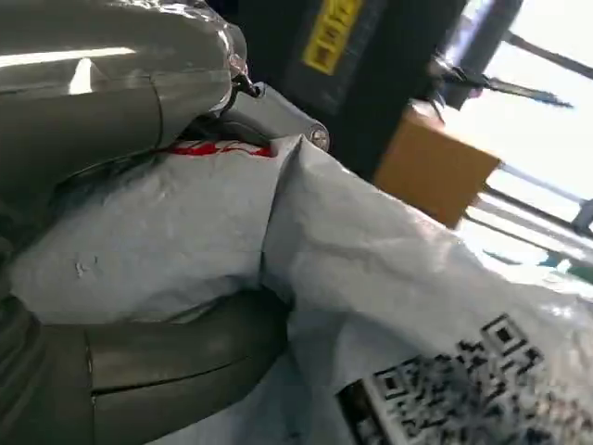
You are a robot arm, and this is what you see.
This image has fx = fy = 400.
distance camera the surface at (306,67)
Give it in centimetres. Answer in a sentence.
=> The range from the camera to the surface at (306,67) is 28.2 cm.
What distance is the surface at (372,97) from the camera at? Give it in centimetres. Answer in a sentence.
=> The distance from the camera to the surface at (372,97) is 28.1 cm.
Find the distance between the surface at (416,62) and the surface at (308,23). Give it in centimetres. Answer in a sentence.
=> A straight line from the surface at (416,62) to the surface at (308,23) would be 7.8 cm long.
I want to know how far the surface at (420,40) is from the camera. Give it in centimetres. Answer in a sentence.
=> The range from the camera to the surface at (420,40) is 25.8 cm.
How far from the camera would you say the surface at (416,62) is? Give it in centimetres. Answer in a sentence.
=> The camera is separated from the surface at (416,62) by 26.5 cm.
